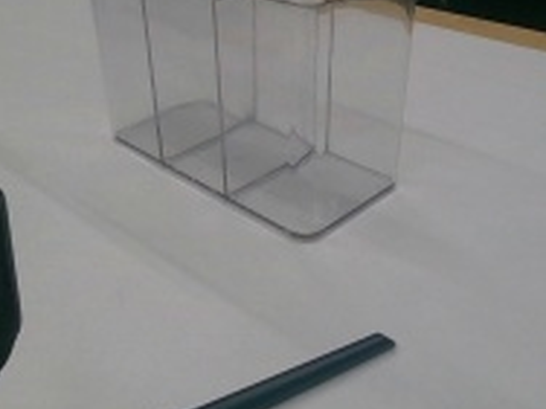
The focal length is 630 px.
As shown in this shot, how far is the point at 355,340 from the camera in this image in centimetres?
18.7

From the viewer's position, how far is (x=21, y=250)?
229 millimetres

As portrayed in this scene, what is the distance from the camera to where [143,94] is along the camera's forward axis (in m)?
0.26

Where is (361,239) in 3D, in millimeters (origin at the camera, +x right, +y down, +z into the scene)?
(32, 12, 231)

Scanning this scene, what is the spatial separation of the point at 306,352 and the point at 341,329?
14 mm

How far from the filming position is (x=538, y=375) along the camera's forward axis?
177 mm

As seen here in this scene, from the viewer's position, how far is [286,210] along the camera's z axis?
228 millimetres

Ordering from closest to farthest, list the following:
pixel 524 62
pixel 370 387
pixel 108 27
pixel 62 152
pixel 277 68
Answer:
pixel 370 387
pixel 277 68
pixel 108 27
pixel 62 152
pixel 524 62

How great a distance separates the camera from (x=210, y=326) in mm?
195

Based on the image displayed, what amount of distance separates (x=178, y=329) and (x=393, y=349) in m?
0.06

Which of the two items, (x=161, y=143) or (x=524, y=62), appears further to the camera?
(x=524, y=62)

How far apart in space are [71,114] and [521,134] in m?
0.23

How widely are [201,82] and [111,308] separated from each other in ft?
0.28

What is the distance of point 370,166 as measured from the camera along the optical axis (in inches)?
9.48

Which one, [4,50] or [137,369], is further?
[4,50]

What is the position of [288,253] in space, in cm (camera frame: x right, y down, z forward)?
(0.6, 1.7, 22.5)

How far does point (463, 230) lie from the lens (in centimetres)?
23.5

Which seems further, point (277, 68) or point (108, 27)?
point (108, 27)

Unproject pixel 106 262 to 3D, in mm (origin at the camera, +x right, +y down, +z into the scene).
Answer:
(-59, 20, 223)

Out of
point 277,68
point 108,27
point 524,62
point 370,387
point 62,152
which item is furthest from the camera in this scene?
point 524,62

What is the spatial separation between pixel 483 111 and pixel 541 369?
17.4 centimetres

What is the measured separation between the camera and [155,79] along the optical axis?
0.25m

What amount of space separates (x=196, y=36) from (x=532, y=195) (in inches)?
5.80
